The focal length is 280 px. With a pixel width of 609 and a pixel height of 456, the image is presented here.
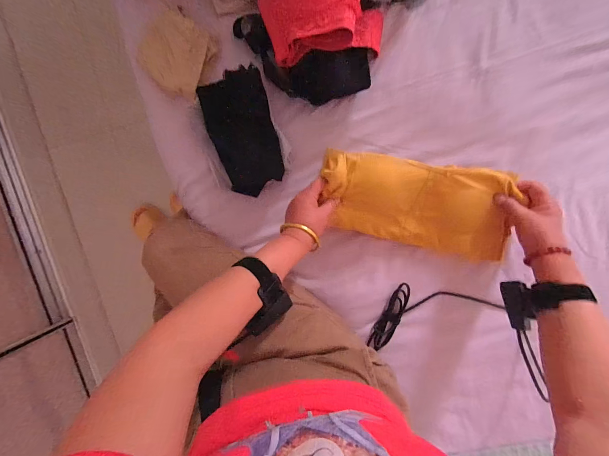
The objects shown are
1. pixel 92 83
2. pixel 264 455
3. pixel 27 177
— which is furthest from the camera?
pixel 92 83

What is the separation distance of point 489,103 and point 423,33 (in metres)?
0.16

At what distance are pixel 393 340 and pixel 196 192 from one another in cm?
45.3

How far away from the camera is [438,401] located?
1.804ft

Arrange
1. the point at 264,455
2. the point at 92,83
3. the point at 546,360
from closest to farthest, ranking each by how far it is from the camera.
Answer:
the point at 264,455, the point at 546,360, the point at 92,83

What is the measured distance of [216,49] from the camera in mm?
475

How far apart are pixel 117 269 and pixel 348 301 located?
0.97 m

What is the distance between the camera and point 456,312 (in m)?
0.52

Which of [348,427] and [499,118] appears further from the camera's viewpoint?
[499,118]

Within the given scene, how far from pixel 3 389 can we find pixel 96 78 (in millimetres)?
1014

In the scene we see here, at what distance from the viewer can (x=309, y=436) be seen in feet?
0.69

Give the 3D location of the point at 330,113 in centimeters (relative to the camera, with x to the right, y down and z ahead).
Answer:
(4.5, -19.9, 48.7)

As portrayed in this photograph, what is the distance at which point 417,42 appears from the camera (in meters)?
0.47

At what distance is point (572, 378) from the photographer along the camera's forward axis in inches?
12.23

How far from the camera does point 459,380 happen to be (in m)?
0.55

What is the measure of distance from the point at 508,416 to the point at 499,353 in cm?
12.5

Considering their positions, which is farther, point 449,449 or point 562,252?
point 449,449

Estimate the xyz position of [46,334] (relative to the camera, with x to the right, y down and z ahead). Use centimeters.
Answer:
(-78.9, 32.5, 86.0)

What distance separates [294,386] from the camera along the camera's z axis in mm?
363

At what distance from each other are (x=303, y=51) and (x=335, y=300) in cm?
40.5

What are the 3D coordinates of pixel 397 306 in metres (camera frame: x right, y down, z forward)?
(0.170, 0.144, 0.513)

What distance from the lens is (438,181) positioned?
1.442ft

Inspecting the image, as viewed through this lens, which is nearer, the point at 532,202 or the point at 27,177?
the point at 532,202
